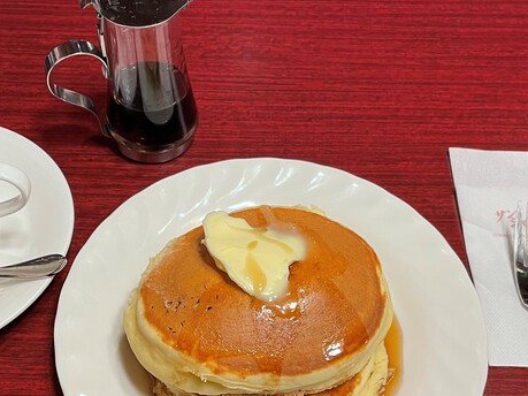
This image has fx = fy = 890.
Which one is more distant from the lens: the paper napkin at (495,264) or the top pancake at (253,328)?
paper napkin
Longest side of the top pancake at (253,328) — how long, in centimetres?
11.3
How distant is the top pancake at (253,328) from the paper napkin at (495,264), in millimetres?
160
